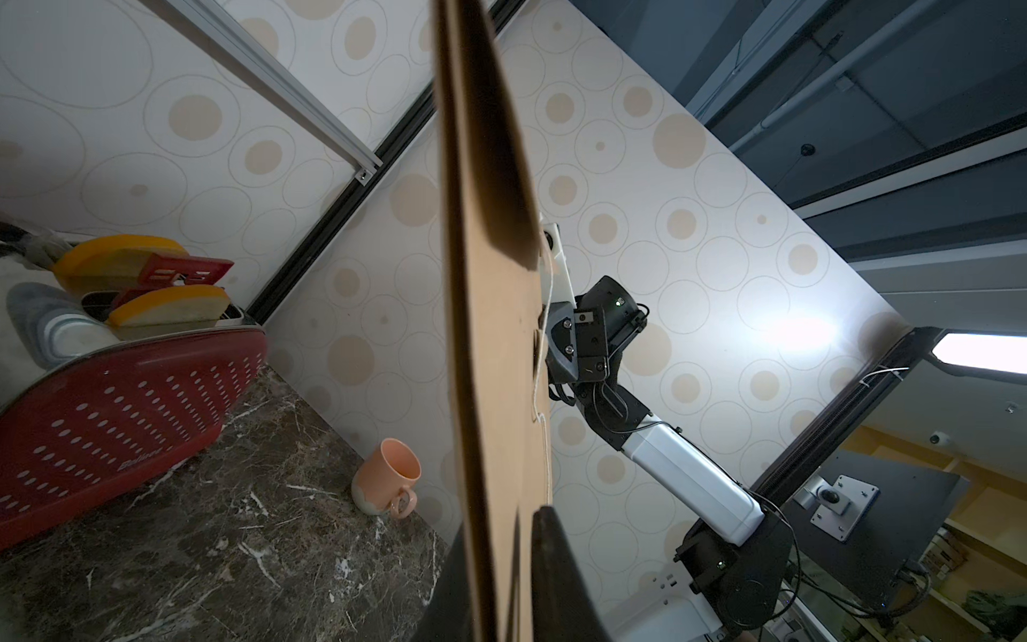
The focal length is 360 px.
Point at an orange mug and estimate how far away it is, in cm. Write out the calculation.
Location: (386, 475)
Endpoints: (357, 472), (416, 481)
Size in pixels = √((416 − 357)² + (481 − 472)²) = 60 px
Physical size ≈ 10.4 cm
Depth = focal length × physical size / size in pixels = 360 × 10.4 / 60 = 62.4 cm
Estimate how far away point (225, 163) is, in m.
0.511
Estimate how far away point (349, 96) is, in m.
0.601
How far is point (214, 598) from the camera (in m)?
0.375
